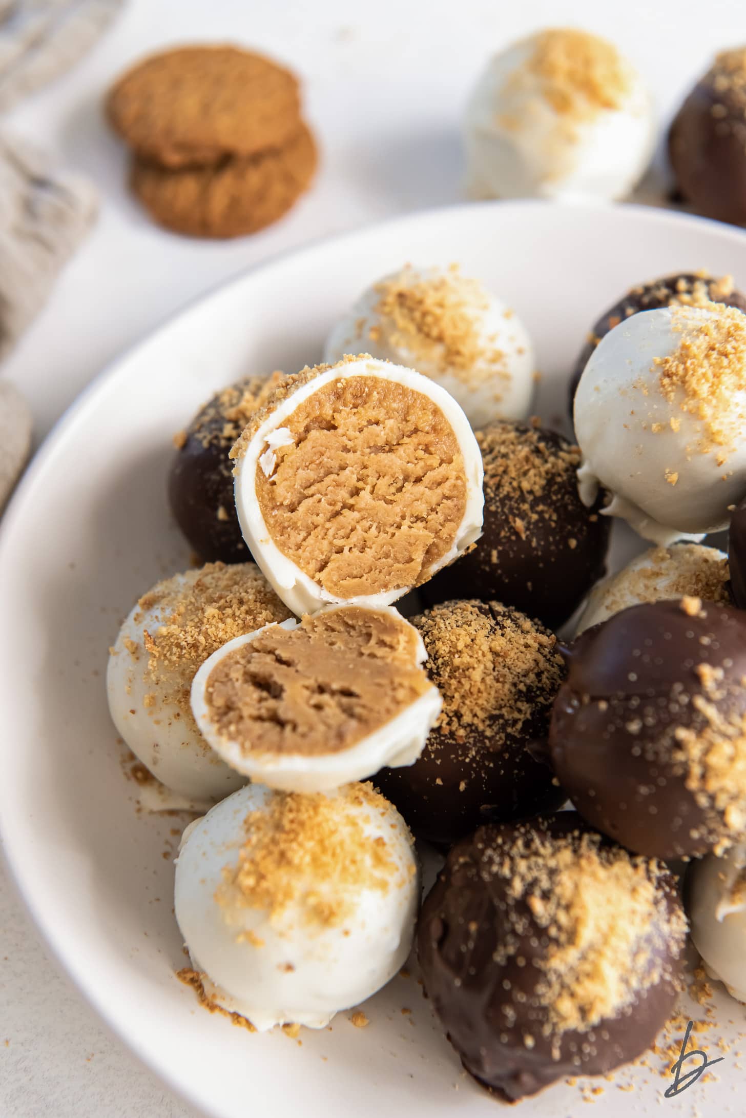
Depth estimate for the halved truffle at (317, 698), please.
18.1cm.

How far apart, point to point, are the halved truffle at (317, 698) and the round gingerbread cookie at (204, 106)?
14.0cm.

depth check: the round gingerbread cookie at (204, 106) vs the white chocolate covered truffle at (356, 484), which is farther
The round gingerbread cookie.

